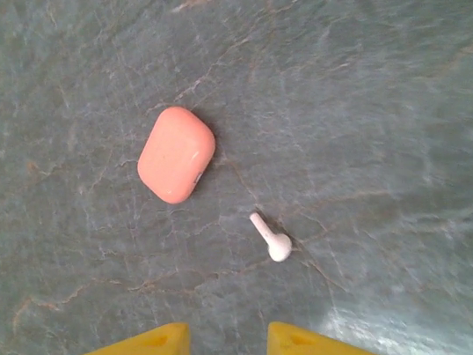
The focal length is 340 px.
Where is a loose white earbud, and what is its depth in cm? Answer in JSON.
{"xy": [271, 238], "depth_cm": 20.0}
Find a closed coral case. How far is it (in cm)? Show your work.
Location: (176, 154)
Endpoints: (153, 191), (197, 116)
Apparent size = √((197 - 153)² + (191 - 116)²) = 87 px
Physical size ≈ 5.8 cm
Distance from the camera = focal length · physical size / apparent size = 340 · 5.8 / 87 = 22.7 cm
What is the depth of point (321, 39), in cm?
17.8
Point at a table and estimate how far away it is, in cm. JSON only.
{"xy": [382, 106], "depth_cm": 16.8}
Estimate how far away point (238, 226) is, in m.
0.224
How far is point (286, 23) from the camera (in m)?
0.186
